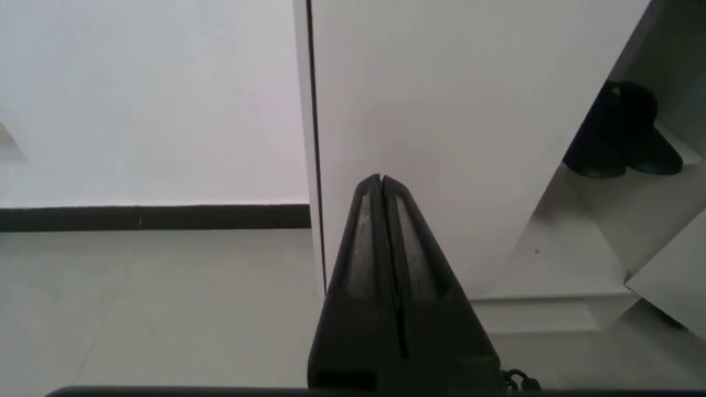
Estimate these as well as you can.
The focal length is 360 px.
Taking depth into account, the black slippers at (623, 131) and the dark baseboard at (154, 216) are 800 mm apart.
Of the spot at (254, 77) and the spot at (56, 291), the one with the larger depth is the spot at (56, 291).
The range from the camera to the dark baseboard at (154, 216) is 733 mm.
